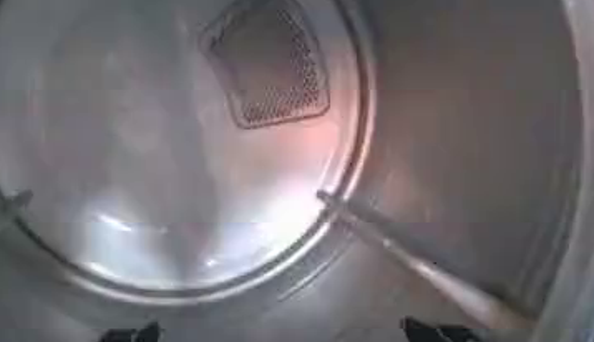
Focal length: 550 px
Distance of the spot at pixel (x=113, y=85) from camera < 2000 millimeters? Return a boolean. True
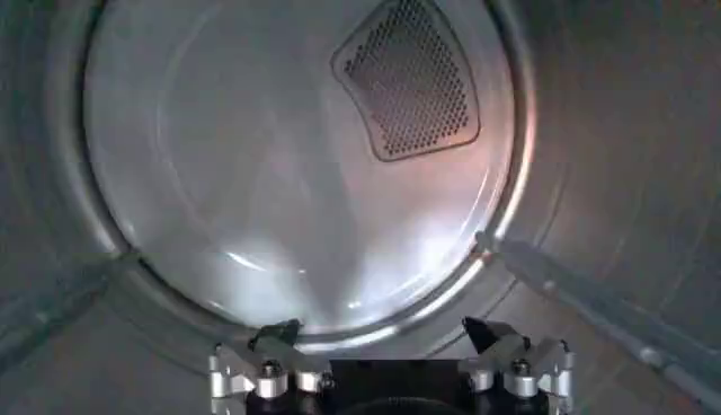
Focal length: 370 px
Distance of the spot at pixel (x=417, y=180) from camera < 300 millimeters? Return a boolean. False
